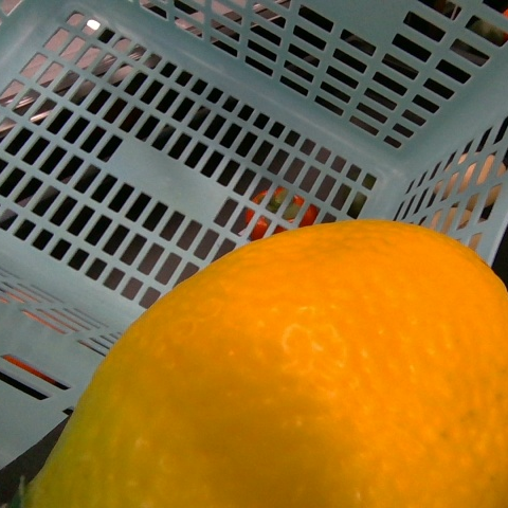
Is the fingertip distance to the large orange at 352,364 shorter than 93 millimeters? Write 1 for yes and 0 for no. 1
